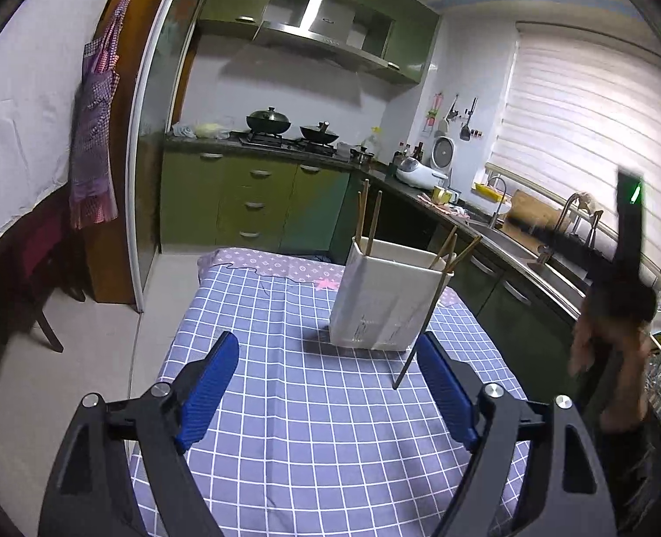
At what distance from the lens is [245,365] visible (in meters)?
0.323

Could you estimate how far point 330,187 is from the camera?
6.040ft

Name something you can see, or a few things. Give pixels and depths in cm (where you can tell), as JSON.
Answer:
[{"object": "blue checked tablecloth", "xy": [286, 439], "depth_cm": 24.8}, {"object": "white utensil holder", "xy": [386, 304], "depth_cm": 35.9}, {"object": "chair", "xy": [36, 260]}]

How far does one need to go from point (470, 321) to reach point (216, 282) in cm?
55.0

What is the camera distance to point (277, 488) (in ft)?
0.640

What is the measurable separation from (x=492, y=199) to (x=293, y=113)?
1.634 metres

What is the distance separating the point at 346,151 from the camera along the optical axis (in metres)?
2.086

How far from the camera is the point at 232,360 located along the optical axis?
0.361ft

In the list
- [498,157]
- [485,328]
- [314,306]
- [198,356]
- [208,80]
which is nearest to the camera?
[198,356]

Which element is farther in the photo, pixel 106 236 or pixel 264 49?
pixel 264 49

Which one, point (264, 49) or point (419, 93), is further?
point (419, 93)

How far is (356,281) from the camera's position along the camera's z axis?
33.8cm

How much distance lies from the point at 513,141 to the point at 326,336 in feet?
5.678

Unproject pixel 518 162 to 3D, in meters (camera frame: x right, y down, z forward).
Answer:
(1.171, -0.658, 1.280)

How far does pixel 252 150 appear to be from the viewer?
1.501m

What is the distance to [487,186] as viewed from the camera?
145.7cm

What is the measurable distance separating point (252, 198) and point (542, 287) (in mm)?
1660

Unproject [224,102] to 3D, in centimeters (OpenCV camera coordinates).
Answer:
(-81.3, -127.5, 166.2)
